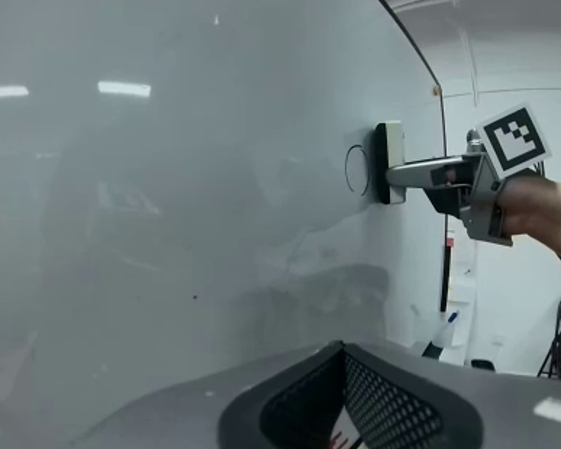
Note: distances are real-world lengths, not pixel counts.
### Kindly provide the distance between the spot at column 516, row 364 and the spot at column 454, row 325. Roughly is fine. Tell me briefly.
Approximately 1.32m.

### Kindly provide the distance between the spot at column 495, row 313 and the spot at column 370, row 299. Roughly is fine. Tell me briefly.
Approximately 1.56m.

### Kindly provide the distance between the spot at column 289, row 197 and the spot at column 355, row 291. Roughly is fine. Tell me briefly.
Approximately 0.16m.

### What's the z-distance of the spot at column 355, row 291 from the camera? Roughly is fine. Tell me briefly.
Depth: 0.27m.

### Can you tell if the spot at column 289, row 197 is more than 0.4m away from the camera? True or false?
false

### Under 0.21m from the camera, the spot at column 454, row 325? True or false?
false

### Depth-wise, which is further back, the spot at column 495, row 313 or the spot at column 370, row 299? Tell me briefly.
Farther: the spot at column 495, row 313

